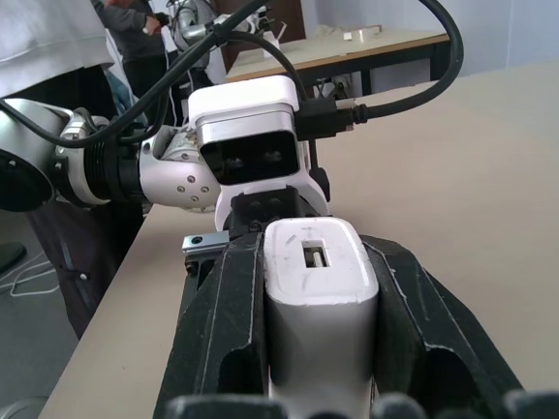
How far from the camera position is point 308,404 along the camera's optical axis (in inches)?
3.21

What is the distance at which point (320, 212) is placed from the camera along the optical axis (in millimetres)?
230

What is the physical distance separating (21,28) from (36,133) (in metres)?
0.700

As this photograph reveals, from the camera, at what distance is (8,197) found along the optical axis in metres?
0.282

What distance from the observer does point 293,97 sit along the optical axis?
16.4 centimetres

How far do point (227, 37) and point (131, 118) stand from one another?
0.069 m

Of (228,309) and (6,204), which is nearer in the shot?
(228,309)

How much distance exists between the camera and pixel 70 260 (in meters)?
0.805

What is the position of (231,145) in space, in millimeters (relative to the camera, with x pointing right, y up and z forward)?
(-21, 28, 166)

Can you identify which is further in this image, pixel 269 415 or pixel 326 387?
pixel 326 387

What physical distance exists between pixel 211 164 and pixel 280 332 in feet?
0.395

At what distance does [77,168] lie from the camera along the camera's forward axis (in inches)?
11.00

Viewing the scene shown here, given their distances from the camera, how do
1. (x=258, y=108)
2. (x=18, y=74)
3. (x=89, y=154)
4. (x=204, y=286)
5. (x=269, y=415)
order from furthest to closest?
1. (x=18, y=74)
2. (x=89, y=154)
3. (x=258, y=108)
4. (x=204, y=286)
5. (x=269, y=415)

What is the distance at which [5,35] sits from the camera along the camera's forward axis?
2.447 feet

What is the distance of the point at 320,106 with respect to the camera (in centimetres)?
19.1

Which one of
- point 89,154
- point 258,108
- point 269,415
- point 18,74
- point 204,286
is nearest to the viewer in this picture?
point 269,415

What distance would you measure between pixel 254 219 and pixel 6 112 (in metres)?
0.198

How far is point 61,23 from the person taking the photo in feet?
2.683

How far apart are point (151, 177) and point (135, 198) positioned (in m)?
0.028

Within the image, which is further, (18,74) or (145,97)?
(18,74)

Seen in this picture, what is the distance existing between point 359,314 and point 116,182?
0.842ft

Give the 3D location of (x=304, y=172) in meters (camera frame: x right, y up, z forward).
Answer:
(0.014, 0.021, 0.215)

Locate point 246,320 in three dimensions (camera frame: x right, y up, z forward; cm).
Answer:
(-0.5, -1.7, 6.0)
